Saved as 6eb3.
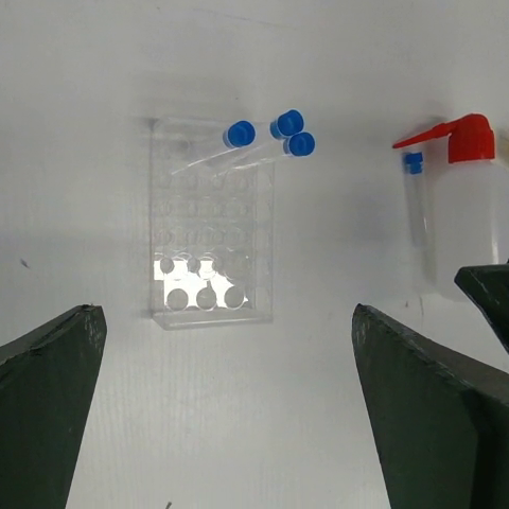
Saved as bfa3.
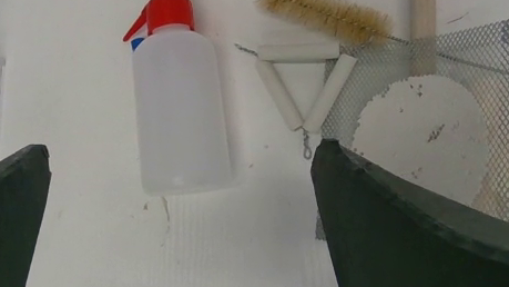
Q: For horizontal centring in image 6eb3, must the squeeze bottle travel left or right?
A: left
